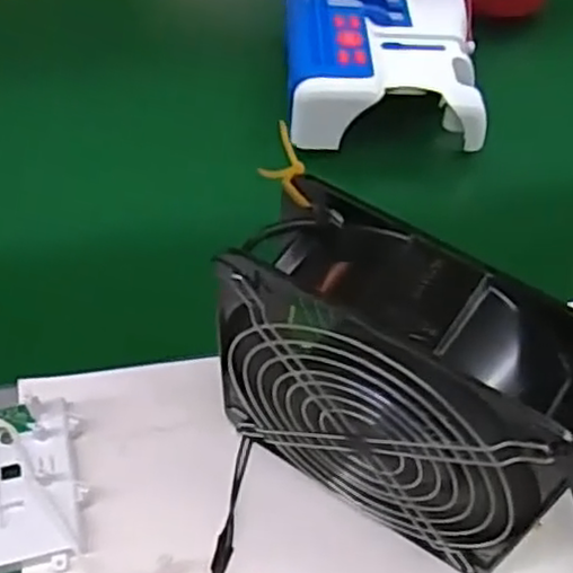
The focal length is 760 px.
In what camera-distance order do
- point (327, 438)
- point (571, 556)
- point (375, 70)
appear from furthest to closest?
1. point (375, 70)
2. point (571, 556)
3. point (327, 438)

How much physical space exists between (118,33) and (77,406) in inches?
19.92

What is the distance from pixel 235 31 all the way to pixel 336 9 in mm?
263

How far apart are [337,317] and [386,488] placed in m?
0.100

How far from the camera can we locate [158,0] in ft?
2.527

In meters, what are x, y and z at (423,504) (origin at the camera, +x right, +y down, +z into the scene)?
(0.059, 0.094, 0.322)

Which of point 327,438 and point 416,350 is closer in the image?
point 416,350

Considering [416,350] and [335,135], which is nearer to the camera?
[416,350]

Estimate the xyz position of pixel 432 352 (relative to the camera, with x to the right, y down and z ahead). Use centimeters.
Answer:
(5.0, 2.2, 25.7)

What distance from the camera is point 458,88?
1.668ft

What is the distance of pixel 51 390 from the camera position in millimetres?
400

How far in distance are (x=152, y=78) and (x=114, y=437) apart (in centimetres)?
51.7

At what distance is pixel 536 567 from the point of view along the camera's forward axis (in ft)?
1.194

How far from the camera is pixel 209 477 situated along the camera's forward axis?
1.242ft

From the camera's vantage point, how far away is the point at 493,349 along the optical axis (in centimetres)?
27.6

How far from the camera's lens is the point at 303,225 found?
1.017 ft

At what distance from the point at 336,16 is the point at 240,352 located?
29.9 cm

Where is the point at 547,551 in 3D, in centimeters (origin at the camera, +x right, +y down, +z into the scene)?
(12.9, 13.1, 36.9)

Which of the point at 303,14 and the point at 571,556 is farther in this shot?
the point at 303,14

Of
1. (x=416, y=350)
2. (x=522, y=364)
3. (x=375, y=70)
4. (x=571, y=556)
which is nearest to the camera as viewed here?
(x=416, y=350)

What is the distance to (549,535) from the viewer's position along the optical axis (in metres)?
0.375

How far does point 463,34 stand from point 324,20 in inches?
4.23

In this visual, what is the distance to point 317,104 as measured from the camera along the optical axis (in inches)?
19.84
